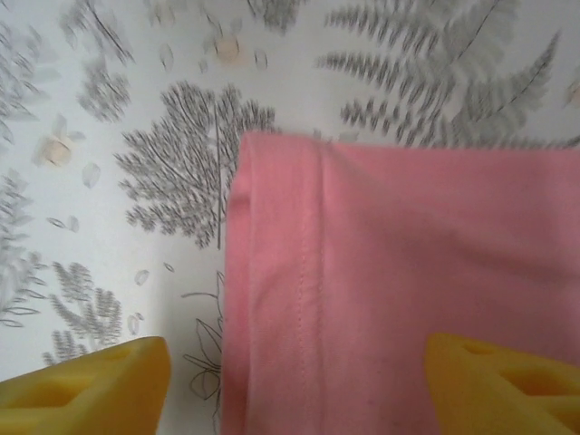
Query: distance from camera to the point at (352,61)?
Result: 0.136 meters
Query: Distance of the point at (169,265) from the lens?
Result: 0.122 meters
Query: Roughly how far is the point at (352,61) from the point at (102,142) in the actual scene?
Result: 0.097 meters
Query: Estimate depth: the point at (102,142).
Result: 0.125 meters
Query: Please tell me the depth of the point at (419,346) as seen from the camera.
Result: 0.121 meters
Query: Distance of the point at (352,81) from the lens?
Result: 0.135 meters
